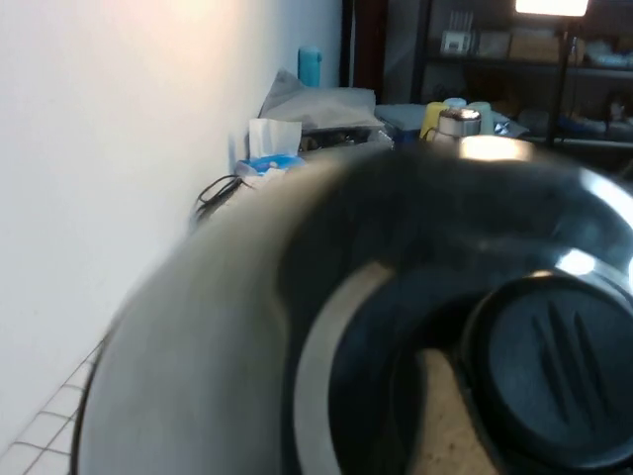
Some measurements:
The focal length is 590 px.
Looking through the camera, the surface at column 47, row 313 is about 696 millimeters away.
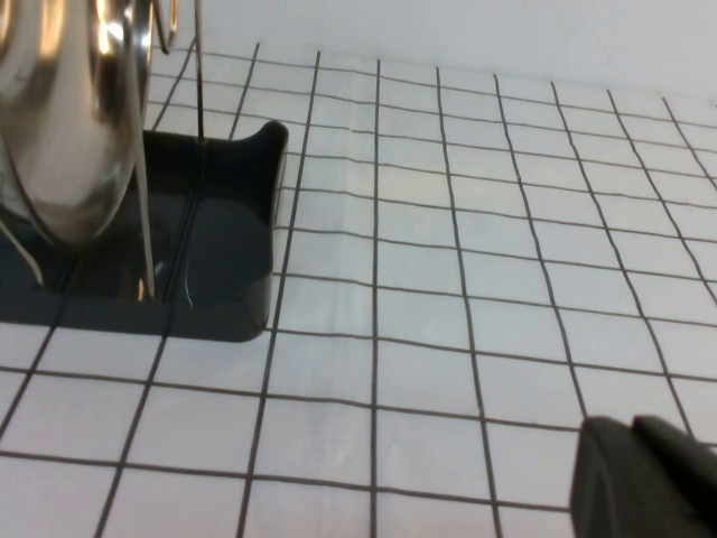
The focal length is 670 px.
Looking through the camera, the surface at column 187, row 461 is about 266 millimeters away.
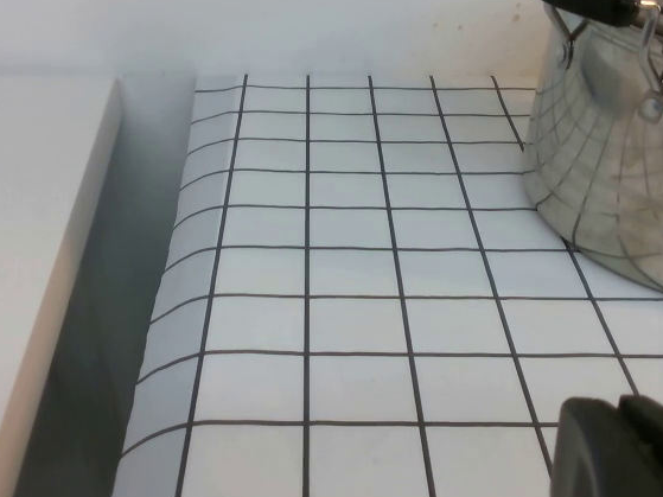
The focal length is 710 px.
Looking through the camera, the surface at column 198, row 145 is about 496 millimeters away.
